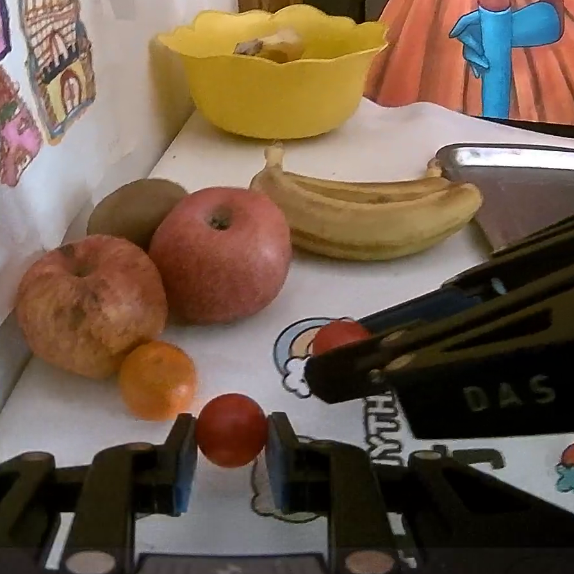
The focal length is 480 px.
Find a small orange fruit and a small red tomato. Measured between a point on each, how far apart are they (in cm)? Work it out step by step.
Small orange fruit: at (157, 379), depth: about 18.7 cm
Small red tomato: at (232, 422), depth: about 13.9 cm
Difference in the image plane: about 3.0 cm
Depth difference = 18.7 - 13.9 = 4.8 cm
Straight-line distance = sqrt(difference in the image plane^2 + depth difference^2) = sqrt(3.0^2 + 4.8^2) = 5.7 cm
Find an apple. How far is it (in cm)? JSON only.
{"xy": [221, 249], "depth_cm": 21.4}
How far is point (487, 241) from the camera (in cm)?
28.3
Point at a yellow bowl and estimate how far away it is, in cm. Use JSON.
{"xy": [246, 95], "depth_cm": 37.3}
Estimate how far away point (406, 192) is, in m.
0.28
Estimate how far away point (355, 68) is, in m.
0.36
